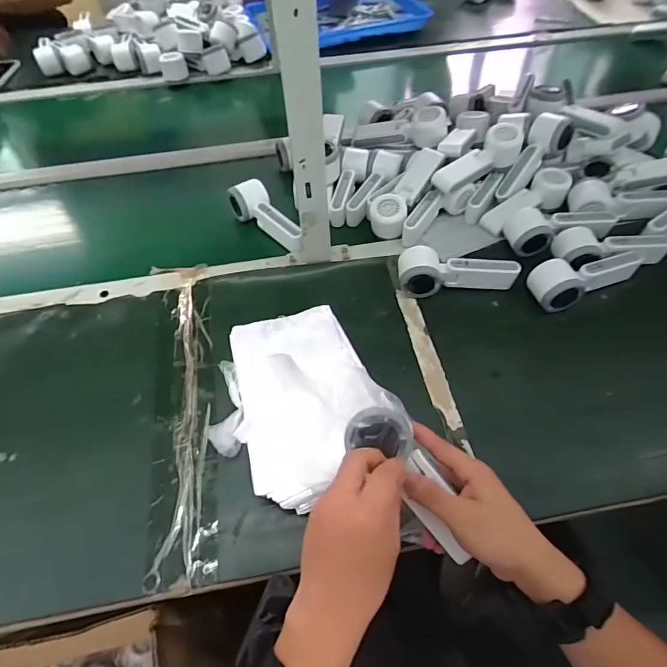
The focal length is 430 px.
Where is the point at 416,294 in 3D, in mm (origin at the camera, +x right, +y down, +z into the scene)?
(121, -56, 627)

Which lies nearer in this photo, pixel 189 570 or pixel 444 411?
pixel 189 570

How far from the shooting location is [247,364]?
1.735 feet

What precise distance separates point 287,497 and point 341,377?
14.6cm

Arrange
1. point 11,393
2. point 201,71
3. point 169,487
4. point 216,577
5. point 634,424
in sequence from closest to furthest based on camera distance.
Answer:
point 216,577, point 169,487, point 11,393, point 634,424, point 201,71

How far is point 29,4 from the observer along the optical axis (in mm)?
1256

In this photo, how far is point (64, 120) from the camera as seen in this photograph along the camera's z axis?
1.522 metres

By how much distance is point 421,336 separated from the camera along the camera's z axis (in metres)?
0.591

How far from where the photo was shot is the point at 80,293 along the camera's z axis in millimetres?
651

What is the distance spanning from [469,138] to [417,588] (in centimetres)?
70.5

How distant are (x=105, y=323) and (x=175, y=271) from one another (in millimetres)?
129

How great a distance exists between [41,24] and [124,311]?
4.304ft

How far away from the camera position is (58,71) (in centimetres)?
106.0

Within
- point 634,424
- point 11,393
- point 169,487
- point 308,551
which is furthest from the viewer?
point 634,424

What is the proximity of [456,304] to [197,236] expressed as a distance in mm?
637

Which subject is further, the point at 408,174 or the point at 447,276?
the point at 408,174

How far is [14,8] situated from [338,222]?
1.277 metres

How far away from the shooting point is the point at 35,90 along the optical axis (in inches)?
42.17

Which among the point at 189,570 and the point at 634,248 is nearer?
the point at 189,570

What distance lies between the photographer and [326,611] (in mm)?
307

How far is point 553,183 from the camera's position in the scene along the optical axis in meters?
0.697

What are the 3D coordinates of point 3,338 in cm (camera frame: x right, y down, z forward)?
(-46.1, 0.7, 60.3)

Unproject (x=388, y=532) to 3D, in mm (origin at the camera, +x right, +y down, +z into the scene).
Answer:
(39, 142, 307)
